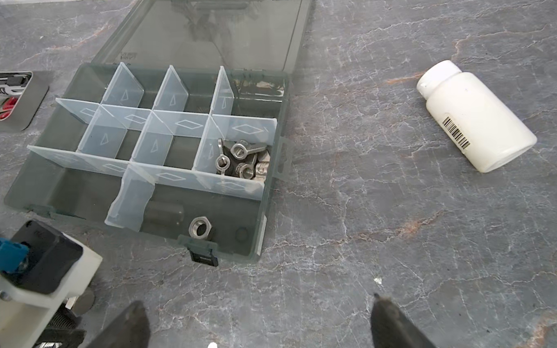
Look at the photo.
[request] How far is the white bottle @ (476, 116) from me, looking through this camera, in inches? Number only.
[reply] 10.7
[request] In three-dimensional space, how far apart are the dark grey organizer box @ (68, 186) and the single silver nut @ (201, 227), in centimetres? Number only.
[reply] 19.9
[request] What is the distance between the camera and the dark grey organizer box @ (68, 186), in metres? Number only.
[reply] 0.339
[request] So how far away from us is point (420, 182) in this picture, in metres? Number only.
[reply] 0.297
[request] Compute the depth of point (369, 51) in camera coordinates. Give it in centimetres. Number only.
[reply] 36.9
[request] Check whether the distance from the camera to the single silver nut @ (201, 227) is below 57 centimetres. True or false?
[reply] True
